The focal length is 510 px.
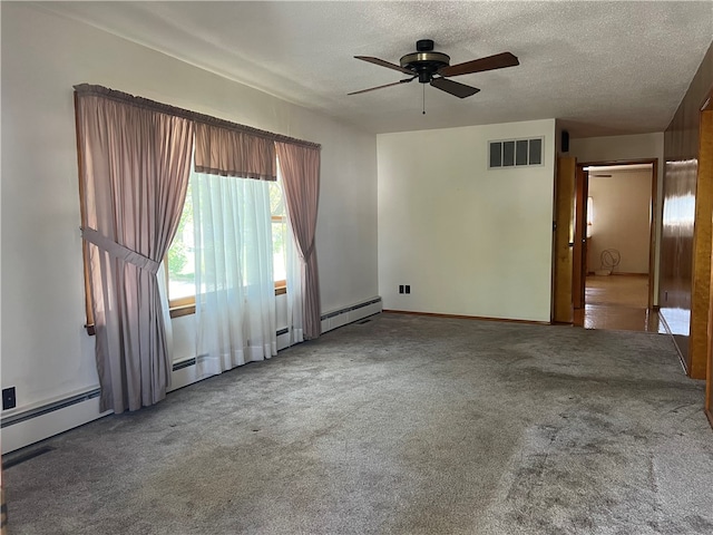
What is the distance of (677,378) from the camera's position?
407 centimetres

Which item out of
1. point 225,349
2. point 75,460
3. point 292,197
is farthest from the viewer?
point 292,197

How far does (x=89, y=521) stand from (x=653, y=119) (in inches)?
270

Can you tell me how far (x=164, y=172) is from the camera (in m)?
3.69

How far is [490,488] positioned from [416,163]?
5169 millimetres

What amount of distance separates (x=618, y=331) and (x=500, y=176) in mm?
2316

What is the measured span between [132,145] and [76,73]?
1.73 ft

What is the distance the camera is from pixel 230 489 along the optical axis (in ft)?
8.13

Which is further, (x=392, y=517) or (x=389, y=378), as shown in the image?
(x=389, y=378)

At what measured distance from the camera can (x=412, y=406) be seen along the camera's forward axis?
3543 millimetres

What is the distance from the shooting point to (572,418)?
3285 mm

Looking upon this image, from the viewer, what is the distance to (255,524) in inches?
86.4

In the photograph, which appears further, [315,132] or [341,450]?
[315,132]

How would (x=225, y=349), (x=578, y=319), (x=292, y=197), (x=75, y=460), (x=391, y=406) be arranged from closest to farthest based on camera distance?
(x=75, y=460), (x=391, y=406), (x=225, y=349), (x=292, y=197), (x=578, y=319)

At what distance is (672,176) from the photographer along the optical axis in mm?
5645

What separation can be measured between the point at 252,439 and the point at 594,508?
185 centimetres

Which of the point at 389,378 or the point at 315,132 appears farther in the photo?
the point at 315,132

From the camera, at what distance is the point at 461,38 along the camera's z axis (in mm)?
3465

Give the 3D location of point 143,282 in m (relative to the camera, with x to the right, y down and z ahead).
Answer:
(-1.46, 0.10, 3.48)

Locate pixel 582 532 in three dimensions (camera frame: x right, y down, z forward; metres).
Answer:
(0.93, 1.09, 2.10)

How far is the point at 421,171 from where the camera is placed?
6969mm

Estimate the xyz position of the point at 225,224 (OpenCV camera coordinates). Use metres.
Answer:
(-1.11, -0.36, 4.32)

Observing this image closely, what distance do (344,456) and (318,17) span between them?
2.58 meters
